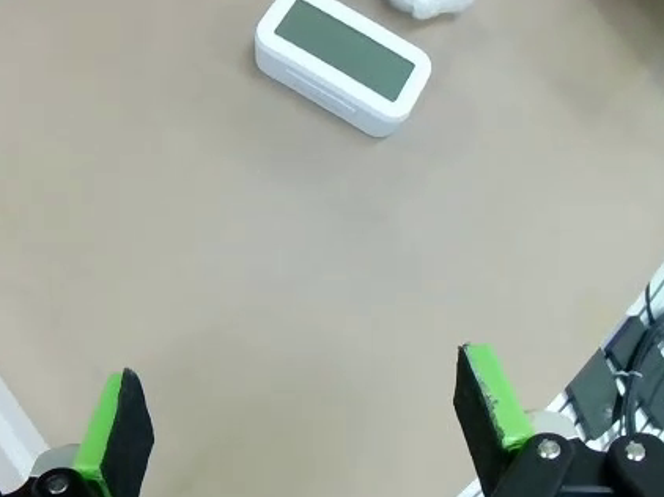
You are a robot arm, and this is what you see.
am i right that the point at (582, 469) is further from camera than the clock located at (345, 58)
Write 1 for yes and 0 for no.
0
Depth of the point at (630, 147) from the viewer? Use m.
0.51
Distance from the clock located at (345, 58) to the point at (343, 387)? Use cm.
25
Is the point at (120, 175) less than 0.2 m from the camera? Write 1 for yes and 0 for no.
0
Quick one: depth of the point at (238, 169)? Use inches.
17
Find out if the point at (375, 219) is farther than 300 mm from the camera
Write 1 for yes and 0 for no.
1
